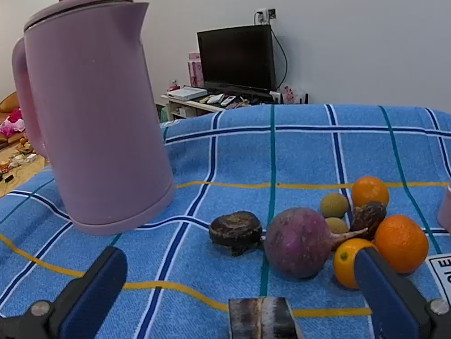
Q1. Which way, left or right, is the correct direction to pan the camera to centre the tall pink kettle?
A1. Left.

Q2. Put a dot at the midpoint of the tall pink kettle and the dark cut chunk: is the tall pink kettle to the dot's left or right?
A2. Left.

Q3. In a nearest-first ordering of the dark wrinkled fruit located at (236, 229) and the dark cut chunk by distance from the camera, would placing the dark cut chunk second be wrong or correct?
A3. Wrong.

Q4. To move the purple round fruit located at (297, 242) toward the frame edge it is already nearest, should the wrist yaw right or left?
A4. Left.

